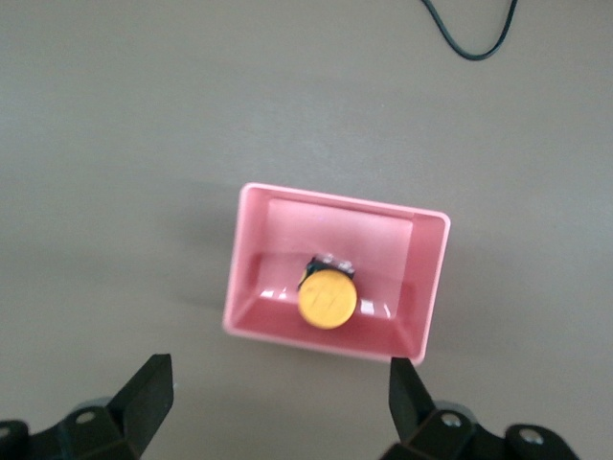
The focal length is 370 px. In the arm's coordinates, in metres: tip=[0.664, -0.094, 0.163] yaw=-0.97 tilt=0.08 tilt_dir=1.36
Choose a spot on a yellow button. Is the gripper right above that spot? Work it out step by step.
Yellow button: pixel (327, 294)
Spot straight below the gripper: (297, 315)
Offset right in the picture ≈ 0.020 m
Offset up in the picture ≈ 0.014 m
Picture right, in the arm's axes = (cos(yaw), sin(yaw)) = (cos(-0.97), sin(-0.97)) = (0.565, -0.825)
Picture up, in the arm's axes = (-sin(yaw), cos(yaw)) = (0.825, 0.565)
Move = offset right × picture right + offset up × picture up = 0.020 × (0.565, -0.825) + 0.014 × (0.825, 0.565) = (0.023, -0.009) m
Goal = tip + move = (0.664, -0.094) + (0.023, -0.009) = (0.687, -0.103) m
Length of the move = √(0.023² + (-0.009)²) = 0.025 m
Lined up (within 0.02 m)? 0.025 ≥ 0.02, so no
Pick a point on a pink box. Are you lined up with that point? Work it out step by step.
Pink box: pixel (393, 243)
Spot straight below the gripper: (297, 315)
Offset right in the picture ≈ 0.077 m
Offset up in the picture ≈ 0.038 m
Picture right, in the arm's axes = (cos(yaw), sin(yaw)) = (cos(-0.97), sin(-0.97)) = (0.565, -0.825)
Picture up, in the arm's axes = (-sin(yaw), cos(yaw)) = (0.825, 0.565)
Move = offset right × picture right + offset up × picture up = 0.077 × (0.565, -0.825) + 0.038 × (0.825, 0.565) = (0.075, -0.042) m
Goal = tip + move = (0.664, -0.094) + (0.075, -0.042) = (0.739, -0.136) m
Length of the move = √(0.075² + (-0.042)²) = 0.086 m
Lined up (within 0.02 m)? 0.086 ≥ 0.02, so no
